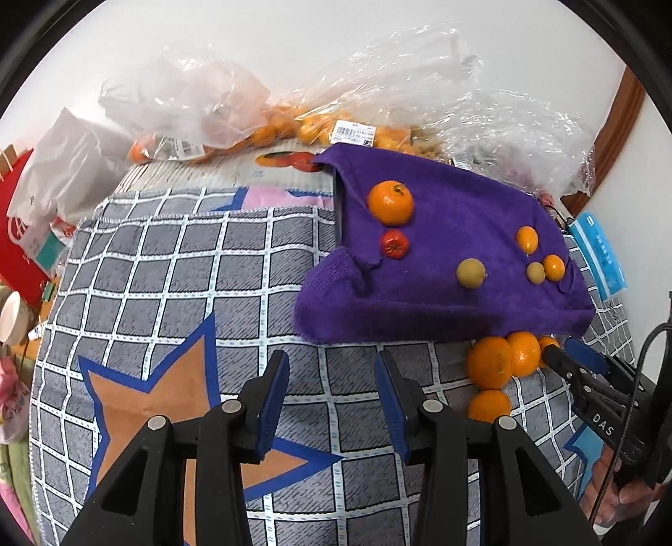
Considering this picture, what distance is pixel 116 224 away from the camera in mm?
193

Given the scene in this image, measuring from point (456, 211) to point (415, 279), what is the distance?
0.132m

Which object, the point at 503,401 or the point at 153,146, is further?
the point at 153,146

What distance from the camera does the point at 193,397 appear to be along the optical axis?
0.136m

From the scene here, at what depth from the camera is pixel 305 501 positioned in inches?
4.40

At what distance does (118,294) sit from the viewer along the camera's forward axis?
6.41 inches

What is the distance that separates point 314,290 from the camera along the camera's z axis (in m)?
0.154

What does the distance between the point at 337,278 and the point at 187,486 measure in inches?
6.47

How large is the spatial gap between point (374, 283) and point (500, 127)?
305 millimetres

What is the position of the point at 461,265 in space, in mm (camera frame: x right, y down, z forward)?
(113, -23, 203)

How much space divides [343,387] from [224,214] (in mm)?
182

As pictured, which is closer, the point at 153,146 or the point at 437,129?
the point at 153,146

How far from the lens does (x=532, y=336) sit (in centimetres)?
16.8

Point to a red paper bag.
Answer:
[12, 258]

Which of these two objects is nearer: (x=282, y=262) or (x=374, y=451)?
(x=374, y=451)

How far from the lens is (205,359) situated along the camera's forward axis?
0.151m

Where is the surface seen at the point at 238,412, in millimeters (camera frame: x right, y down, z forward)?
(-30, 38, 72)

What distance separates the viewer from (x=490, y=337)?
0.165m
